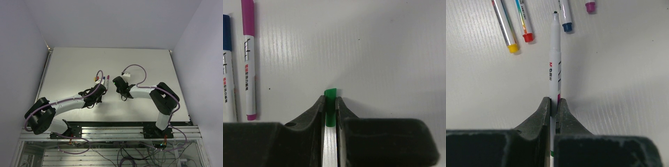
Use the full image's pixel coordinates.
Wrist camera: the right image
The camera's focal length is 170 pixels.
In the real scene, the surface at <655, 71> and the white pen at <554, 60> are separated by 12.4 cm, point to point.
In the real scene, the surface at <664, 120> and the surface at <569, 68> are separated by 12.9 cm, point to point.
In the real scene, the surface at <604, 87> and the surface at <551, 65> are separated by 8.1 cm, point to point.
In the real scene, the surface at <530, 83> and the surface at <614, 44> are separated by 10.2 cm, point to point.
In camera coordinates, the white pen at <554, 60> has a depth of 13.1 cm.
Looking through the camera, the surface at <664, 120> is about 19.1 cm away.
